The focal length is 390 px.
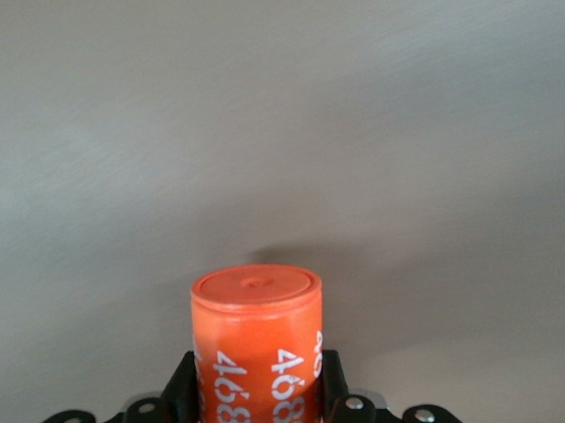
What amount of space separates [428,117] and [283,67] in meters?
0.061

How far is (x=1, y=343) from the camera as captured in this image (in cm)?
18.0

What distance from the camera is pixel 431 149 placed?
157 millimetres

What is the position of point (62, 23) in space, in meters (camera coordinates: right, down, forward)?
(-0.085, -0.073, 0.153)

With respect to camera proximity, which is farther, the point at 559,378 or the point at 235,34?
the point at 559,378

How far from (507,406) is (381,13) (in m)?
0.182

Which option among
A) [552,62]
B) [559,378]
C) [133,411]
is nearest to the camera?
[133,411]

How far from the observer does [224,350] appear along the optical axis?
0.377ft

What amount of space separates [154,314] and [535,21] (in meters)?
0.195

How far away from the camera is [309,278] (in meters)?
0.134

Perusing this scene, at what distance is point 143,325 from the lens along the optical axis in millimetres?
176

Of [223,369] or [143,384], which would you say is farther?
[143,384]

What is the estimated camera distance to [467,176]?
0.519 ft

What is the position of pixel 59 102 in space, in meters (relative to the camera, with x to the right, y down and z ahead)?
(-0.090, -0.044, 0.159)

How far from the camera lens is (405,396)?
0.178 m

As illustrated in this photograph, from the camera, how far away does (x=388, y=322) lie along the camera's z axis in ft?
0.562

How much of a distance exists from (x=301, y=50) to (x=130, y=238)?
0.105 meters

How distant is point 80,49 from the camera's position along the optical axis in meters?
0.155

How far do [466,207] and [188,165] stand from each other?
0.117m

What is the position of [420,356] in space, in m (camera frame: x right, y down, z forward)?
(0.063, 0.066, 0.174)

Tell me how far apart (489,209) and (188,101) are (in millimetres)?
131

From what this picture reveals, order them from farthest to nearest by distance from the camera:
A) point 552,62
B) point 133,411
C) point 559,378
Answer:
point 559,378, point 552,62, point 133,411
